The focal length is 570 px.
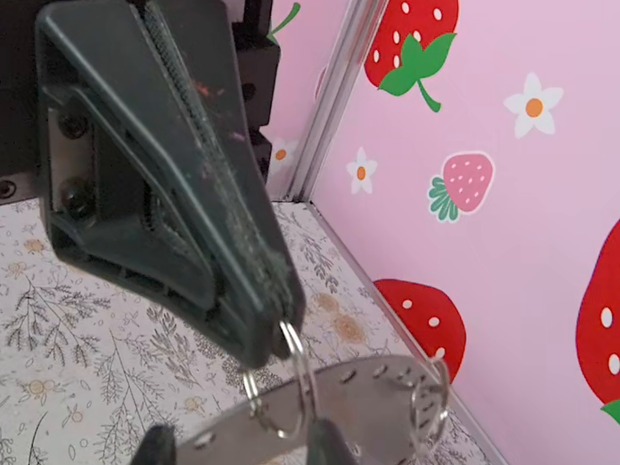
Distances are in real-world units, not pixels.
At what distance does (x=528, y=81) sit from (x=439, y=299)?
0.836ft

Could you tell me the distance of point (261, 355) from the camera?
103mm

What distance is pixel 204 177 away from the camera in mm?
105

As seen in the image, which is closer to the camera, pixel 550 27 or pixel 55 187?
pixel 55 187

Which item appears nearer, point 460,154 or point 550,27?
point 550,27

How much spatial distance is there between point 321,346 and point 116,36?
54.7 centimetres

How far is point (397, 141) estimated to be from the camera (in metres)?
0.758

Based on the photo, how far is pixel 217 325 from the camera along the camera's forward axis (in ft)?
0.371

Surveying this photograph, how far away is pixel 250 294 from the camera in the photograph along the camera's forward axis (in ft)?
0.320

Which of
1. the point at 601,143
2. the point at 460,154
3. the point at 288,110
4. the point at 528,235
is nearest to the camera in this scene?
the point at 601,143

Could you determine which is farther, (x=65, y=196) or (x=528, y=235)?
(x=528, y=235)

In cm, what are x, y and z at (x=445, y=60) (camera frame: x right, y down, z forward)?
(16.1, -19.8, 68.9)

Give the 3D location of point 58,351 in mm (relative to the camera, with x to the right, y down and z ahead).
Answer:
(-225, 97, 502)

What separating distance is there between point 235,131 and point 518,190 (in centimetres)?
55.8

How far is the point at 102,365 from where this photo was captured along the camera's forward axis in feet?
1.675

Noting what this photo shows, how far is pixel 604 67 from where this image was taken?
0.545 m

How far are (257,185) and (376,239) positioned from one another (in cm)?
68.8

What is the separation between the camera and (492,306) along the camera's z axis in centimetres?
65.2

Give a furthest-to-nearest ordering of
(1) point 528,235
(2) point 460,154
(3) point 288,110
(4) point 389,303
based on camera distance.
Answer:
1. (3) point 288,110
2. (4) point 389,303
3. (2) point 460,154
4. (1) point 528,235

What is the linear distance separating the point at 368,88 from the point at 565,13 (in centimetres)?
28.5

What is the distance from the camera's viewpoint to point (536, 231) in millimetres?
608

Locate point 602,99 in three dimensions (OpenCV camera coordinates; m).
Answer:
(0.267, -0.119, 0.549)

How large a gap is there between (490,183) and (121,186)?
565mm
